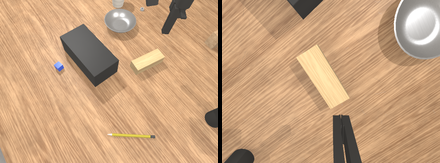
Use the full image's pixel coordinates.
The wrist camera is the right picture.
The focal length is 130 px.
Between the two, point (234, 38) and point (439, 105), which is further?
point (439, 105)

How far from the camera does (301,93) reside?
0.923 ft

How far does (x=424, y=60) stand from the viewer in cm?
27.2

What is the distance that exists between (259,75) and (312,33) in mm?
140

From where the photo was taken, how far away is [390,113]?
0.300 metres

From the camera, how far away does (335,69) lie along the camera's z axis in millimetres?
270

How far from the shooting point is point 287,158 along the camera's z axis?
1.057 ft

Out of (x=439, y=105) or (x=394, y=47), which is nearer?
(x=394, y=47)

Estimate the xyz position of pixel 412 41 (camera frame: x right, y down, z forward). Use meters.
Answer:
(0.164, -0.081, 0.257)

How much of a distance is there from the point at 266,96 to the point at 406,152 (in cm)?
37.2

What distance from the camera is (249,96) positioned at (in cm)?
28.0

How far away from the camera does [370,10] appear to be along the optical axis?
245mm

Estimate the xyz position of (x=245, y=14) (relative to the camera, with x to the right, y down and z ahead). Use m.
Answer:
(-0.161, -0.126, 0.241)

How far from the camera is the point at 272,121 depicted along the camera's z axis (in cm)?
29.6

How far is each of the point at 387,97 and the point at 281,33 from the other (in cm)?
26.5

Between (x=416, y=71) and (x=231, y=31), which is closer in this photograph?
(x=231, y=31)

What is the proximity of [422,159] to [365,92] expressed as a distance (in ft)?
0.814

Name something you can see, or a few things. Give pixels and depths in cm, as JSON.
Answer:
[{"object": "block", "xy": [323, 76], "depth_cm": 23.7}, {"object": "bowl", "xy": [418, 28], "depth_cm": 25.2}]
